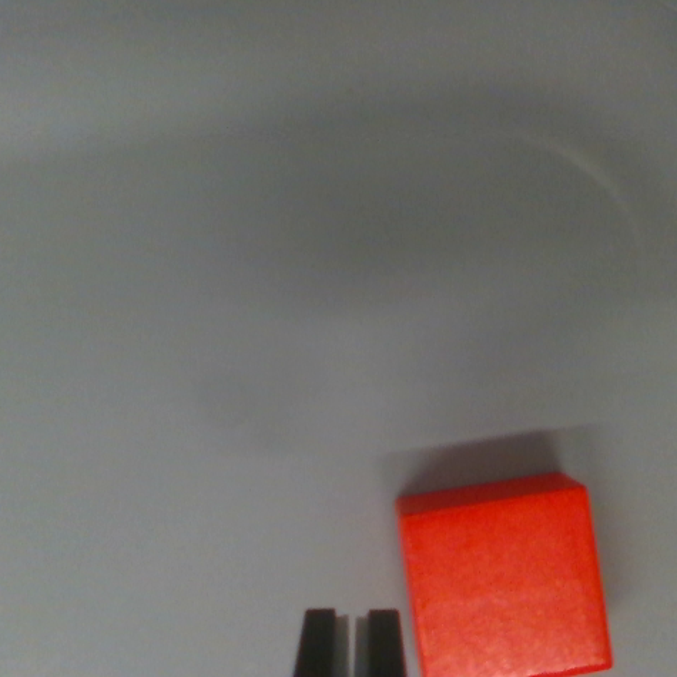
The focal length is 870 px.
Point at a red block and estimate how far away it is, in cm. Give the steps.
Position in the image: (502, 577)
Edges: (410, 596), (599, 569)
Size in the image = sqrt((599 - 410)^2 + (596 - 569)^2) = 191 px
Actual size: about 4.4 cm
Depth = focal length * actual size / size in the image = 870 * 4.4 / 191 = 20.0 cm
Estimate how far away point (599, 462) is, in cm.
22.1
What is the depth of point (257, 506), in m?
0.219
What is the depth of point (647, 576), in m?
0.222
